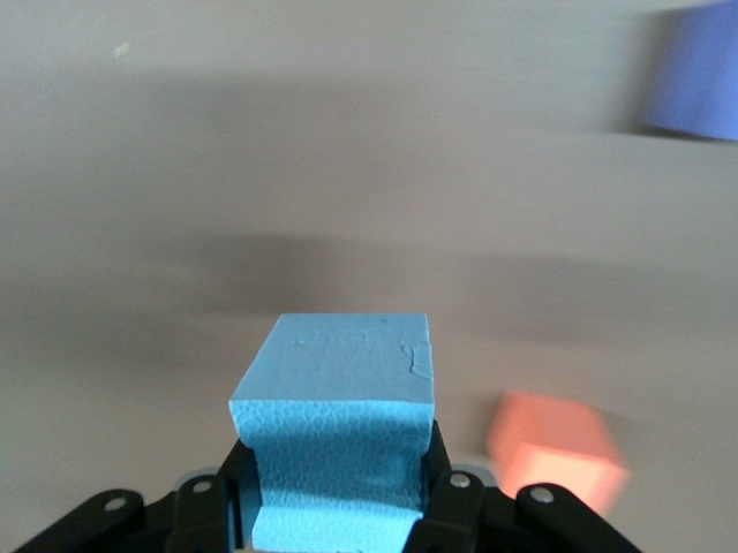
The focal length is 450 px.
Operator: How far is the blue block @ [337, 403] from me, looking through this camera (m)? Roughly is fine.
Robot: 0.13 m or so.
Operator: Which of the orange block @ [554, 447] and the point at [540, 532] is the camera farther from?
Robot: The orange block @ [554, 447], it's more distant.
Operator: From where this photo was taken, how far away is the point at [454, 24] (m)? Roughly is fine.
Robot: Its depth is about 0.25 m.
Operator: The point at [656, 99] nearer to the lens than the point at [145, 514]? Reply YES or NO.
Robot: NO
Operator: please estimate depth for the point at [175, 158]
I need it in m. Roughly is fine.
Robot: That's 0.30 m.
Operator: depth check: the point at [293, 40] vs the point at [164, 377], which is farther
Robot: The point at [164, 377] is the more distant one.
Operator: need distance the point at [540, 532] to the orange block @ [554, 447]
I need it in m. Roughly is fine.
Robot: That's roughly 0.24 m.
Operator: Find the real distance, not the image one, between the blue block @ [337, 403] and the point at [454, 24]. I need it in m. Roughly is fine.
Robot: My estimate is 0.22 m.
